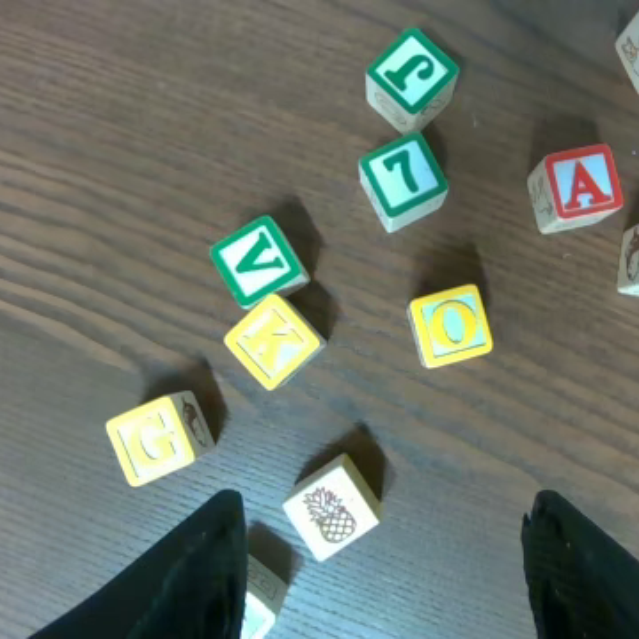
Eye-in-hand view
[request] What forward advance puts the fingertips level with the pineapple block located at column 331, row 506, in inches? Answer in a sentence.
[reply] Along where the gripper points, the separation between its tips and the pineapple block located at column 331, row 506 is 4.3 inches.
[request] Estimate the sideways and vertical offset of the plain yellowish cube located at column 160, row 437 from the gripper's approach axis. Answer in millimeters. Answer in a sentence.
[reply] Aligning the claw with the plain yellowish cube located at column 160, row 437 in the tool frame takes 91 millimeters left and 77 millimeters down.
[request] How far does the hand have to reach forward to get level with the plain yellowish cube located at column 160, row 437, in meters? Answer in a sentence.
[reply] Depth-wise, along the approach, the plain yellowish cube located at column 160, row 437 lies in front of the fingers by 0.123 meters.
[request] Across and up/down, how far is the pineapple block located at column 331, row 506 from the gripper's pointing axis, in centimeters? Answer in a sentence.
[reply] In the gripper's frame, pointing the fingers straight at the pineapple block located at column 331, row 506 calls for a shift of 2.0 centimeters left and 10.2 centimeters down.
